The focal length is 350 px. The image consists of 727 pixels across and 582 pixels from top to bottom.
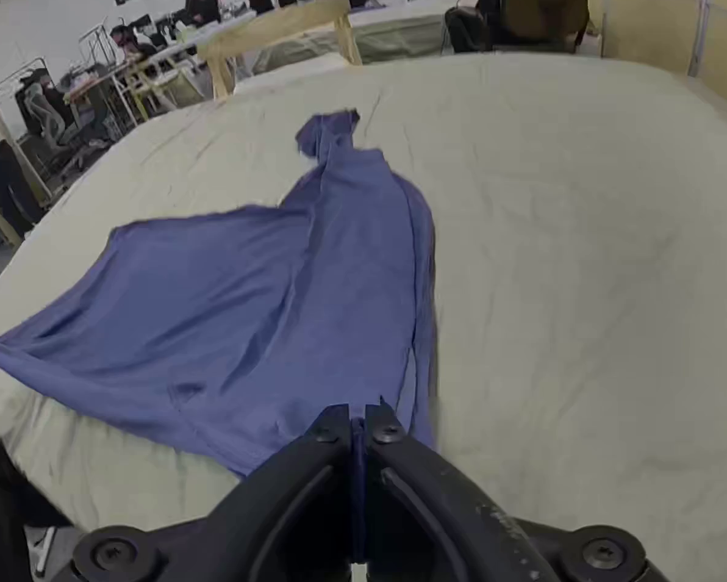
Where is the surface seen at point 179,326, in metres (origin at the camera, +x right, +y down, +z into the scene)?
(-0.209, 0.043, 0.359)

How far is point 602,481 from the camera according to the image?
0.18m

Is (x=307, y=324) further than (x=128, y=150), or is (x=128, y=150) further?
(x=128, y=150)

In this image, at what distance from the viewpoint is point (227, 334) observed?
0.34 meters

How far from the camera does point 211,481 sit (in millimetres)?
244

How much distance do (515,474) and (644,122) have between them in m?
0.63

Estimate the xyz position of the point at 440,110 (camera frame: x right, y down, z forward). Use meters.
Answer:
(0.142, -0.329, 0.566)

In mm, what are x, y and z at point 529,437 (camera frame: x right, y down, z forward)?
(119, 108, 219)

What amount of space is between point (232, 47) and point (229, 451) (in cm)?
106.5

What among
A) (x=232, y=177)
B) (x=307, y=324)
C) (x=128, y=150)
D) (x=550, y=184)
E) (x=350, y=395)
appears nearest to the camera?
(x=350, y=395)

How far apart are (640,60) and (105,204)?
238.8 cm

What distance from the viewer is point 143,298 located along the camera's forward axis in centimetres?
40.5

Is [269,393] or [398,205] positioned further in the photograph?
[398,205]

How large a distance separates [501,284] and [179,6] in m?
8.04

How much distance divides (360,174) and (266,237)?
0.16 metres

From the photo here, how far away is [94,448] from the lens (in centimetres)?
27.6

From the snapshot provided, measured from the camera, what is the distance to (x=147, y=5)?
170.09 inches

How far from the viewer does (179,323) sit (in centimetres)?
36.2

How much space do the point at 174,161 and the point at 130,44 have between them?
364.0 cm

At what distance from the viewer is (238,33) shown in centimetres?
78.1

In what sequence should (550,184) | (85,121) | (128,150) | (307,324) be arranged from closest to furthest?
1. (307,324)
2. (550,184)
3. (128,150)
4. (85,121)

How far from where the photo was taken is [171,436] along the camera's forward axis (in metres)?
0.27

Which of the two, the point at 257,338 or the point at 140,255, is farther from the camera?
the point at 140,255
